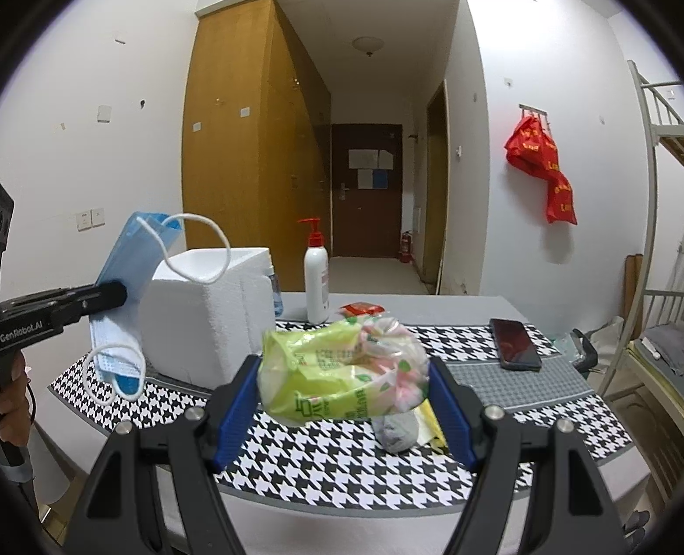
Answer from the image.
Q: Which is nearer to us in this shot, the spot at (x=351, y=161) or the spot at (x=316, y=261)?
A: The spot at (x=316, y=261)
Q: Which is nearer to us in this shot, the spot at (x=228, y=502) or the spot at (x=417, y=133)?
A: The spot at (x=228, y=502)
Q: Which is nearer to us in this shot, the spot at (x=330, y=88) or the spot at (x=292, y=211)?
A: The spot at (x=292, y=211)
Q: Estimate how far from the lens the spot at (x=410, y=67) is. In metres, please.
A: 2.35 metres
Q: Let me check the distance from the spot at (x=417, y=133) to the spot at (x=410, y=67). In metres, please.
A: 0.98 metres
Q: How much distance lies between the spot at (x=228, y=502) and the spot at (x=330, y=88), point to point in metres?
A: 4.23 metres
